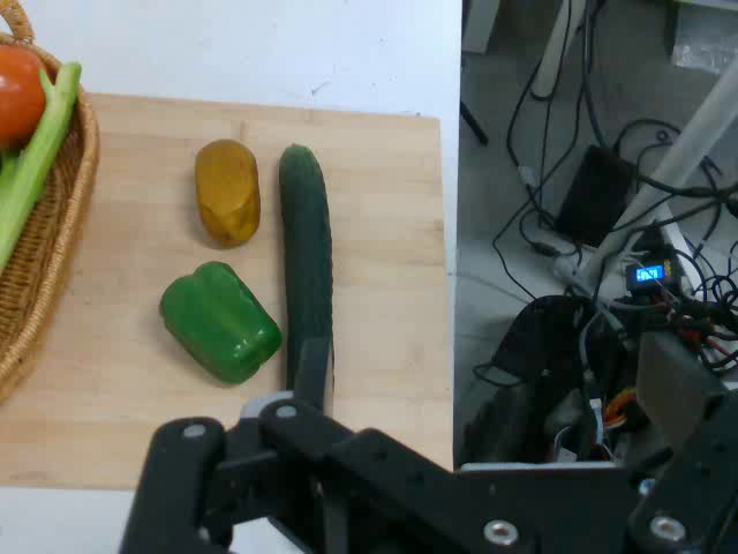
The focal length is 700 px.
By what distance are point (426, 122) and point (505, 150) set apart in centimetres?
83.3

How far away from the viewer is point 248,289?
523 millimetres

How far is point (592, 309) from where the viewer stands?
1.029 m

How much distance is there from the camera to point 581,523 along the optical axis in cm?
10.5

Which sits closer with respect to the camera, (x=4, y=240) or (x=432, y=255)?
(x=4, y=240)

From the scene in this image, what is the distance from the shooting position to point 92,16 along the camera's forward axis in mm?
712

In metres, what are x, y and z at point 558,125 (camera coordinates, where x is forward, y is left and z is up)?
(1.511, -0.407, 0.325)

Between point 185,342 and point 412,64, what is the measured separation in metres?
0.391

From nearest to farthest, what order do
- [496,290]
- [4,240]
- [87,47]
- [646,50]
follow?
[4,240] < [87,47] < [496,290] < [646,50]

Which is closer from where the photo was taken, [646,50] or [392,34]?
[392,34]

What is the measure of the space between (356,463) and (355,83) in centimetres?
63.7

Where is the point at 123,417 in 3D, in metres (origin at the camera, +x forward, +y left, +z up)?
(0.524, 0.183, -0.105)

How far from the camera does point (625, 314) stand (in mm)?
1004

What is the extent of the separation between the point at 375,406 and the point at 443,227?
0.177 meters

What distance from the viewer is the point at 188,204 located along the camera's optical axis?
61.2 centimetres

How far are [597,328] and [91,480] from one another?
72.7 cm

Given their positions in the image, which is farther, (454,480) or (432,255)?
(432,255)

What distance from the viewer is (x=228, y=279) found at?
1.693 ft

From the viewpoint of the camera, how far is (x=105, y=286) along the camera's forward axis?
0.569 m

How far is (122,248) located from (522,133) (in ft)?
3.577

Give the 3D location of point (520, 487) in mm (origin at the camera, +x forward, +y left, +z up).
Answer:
(115, -25, -35)

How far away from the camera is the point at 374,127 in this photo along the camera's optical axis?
674 mm

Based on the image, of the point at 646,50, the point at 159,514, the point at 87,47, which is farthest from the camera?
the point at 646,50
